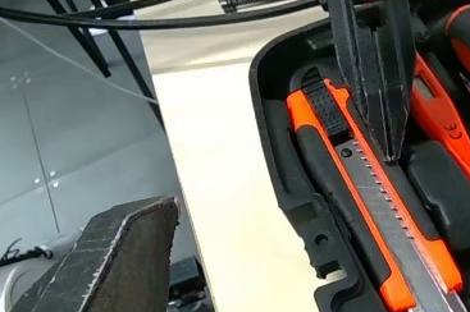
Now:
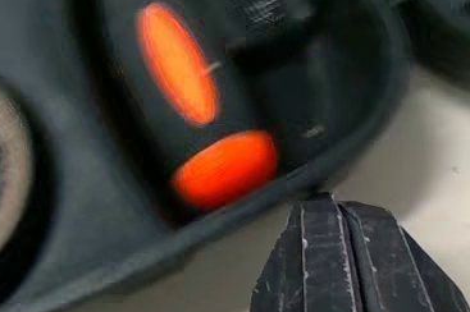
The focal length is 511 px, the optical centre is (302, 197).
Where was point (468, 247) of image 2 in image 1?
out of view
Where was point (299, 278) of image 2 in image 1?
on the gripper
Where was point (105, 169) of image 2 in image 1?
out of view
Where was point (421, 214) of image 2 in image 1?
out of view
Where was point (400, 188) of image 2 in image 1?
out of view
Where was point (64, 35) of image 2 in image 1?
out of view
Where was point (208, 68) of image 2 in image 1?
out of view
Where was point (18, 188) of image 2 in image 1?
out of view
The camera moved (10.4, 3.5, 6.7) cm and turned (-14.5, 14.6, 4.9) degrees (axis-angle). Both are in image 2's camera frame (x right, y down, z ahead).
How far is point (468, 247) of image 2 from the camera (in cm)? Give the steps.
Match in image 1: out of view, so can't triangulate
Estimated depth ≈ 12.6 cm
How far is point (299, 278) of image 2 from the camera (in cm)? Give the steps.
Match in image 1: it moves with the camera, so can't triangulate
Estimated depth ≈ 7.8 cm
